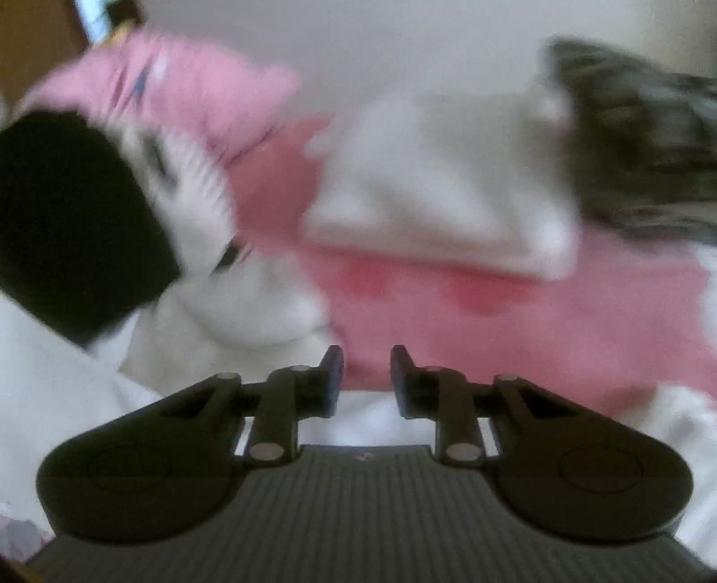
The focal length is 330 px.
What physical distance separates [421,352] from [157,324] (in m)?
0.206

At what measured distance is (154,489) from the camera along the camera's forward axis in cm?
4.1

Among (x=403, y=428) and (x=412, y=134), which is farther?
(x=412, y=134)

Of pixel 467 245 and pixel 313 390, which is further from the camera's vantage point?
pixel 467 245

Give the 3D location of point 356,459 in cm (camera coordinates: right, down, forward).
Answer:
(-0.1, 3.1, 5.8)

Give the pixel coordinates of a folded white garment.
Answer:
[448,197]

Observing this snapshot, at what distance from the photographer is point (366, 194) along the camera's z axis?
0.263 meters

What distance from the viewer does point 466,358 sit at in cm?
23.9

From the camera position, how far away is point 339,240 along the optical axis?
280 millimetres

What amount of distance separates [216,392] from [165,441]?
0.025 meters

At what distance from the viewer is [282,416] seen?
0.071 m

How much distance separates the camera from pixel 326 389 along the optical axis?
9.3cm

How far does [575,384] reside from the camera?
0.201 metres

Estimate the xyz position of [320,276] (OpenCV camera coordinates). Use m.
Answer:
(-0.037, -0.015, 0.284)

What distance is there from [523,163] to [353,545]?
0.276m

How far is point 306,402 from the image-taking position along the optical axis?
90 millimetres

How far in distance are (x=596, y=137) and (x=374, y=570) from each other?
0.854 feet

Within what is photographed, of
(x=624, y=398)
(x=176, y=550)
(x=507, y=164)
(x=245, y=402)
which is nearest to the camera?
(x=176, y=550)
